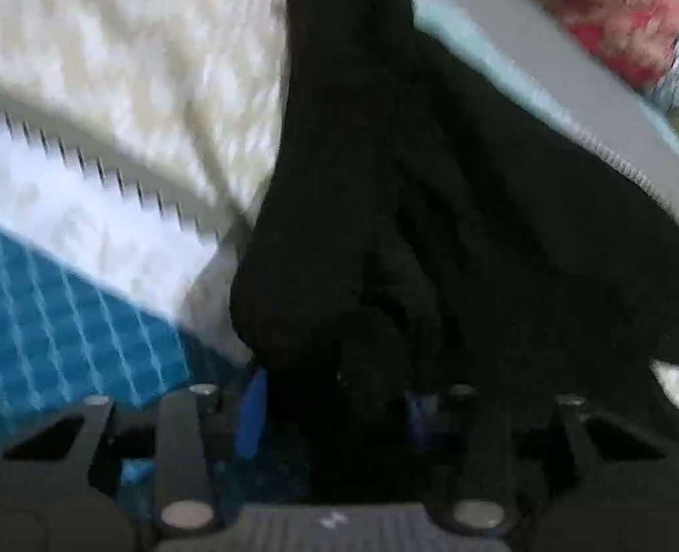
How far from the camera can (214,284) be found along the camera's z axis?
186 mm

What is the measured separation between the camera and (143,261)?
173 millimetres

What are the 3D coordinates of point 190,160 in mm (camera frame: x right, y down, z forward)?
(-63, -49, 198)

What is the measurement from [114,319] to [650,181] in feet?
1.943

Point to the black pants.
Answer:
(453, 169)

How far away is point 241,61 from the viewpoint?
23.4 centimetres

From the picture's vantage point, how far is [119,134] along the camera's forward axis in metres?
0.185

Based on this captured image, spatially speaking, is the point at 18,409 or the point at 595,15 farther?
the point at 595,15

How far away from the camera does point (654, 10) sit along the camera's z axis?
521 mm

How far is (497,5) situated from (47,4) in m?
0.471

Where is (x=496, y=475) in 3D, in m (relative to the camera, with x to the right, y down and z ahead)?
(0.024, 0.030, 0.068)

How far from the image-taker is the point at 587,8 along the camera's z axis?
52.9 cm

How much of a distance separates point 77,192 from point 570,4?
0.640 meters

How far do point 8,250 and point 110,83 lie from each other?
0.090 meters

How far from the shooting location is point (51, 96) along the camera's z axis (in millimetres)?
173

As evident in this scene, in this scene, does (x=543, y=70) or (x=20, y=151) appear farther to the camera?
(x=543, y=70)

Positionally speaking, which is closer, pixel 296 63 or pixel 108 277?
pixel 108 277

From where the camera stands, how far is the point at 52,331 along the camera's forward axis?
0.473 feet
